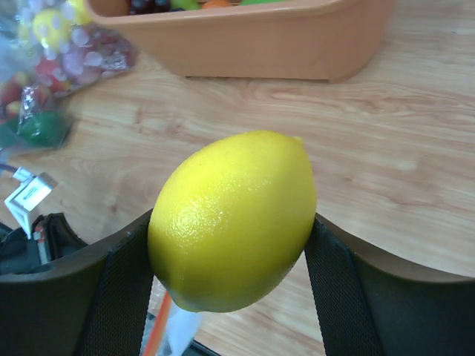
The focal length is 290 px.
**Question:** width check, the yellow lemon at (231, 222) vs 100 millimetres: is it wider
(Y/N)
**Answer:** N

